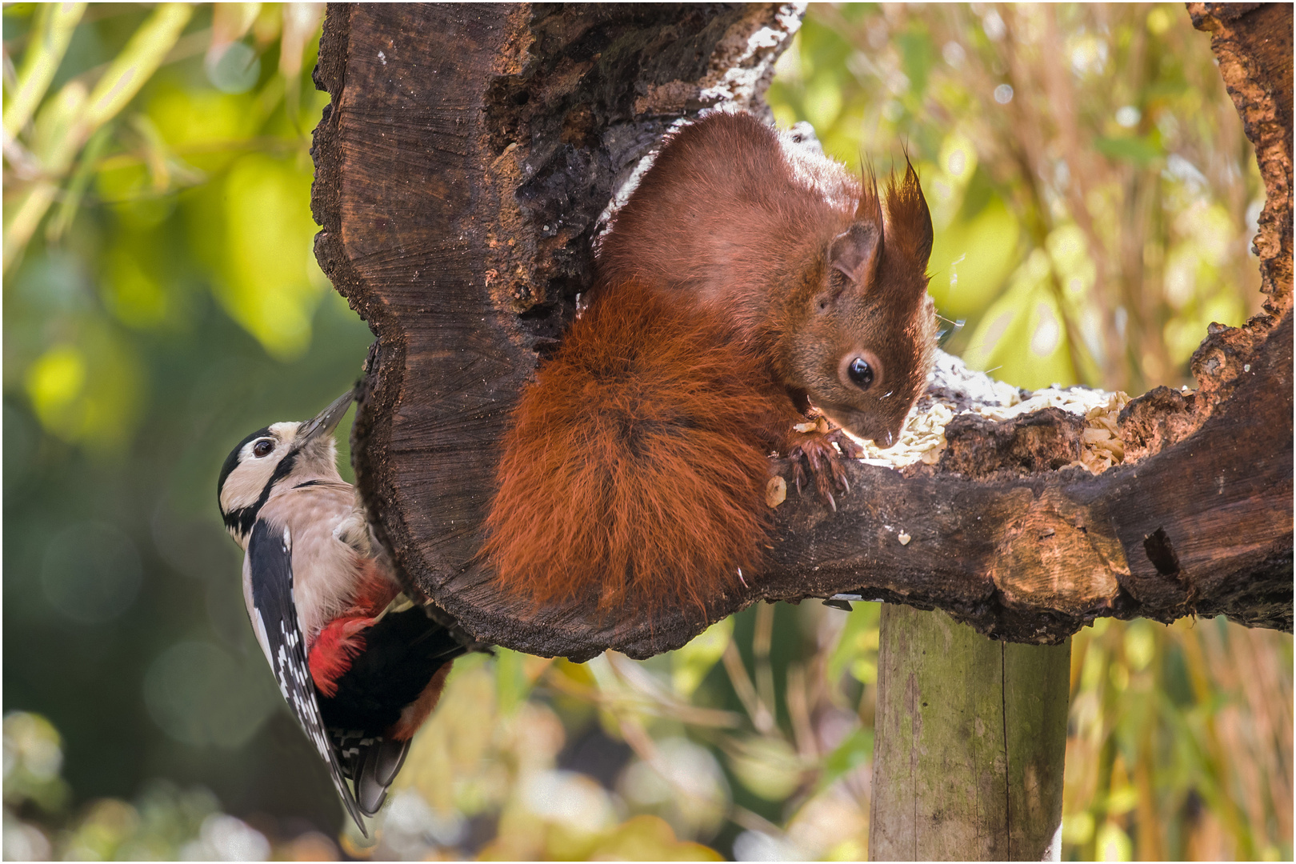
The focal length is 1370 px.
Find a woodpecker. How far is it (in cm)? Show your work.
Position in the image: (334, 608)
Endpoints: (271, 425), (384, 798)
Span in pixels = √((384 − 271)² + (798 − 425)²) = 390 px
True span ≈ 17.3 cm
Depth = focal length × true span ÷ span in pixels = 1370 × 17.3 ÷ 390 = 60.8 cm
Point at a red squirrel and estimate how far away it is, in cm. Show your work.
Position in the image: (712, 370)
Endpoints: (537, 606), (910, 167)
Span in pixels = √((910 − 537)² + (606 − 167)²) = 576 px
True span ≈ 21.8 cm
Depth = focal length × true span ÷ span in pixels = 1370 × 21.8 ÷ 576 = 51.9 cm
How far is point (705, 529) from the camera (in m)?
0.48
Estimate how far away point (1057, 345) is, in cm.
81.5
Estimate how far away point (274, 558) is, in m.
0.61
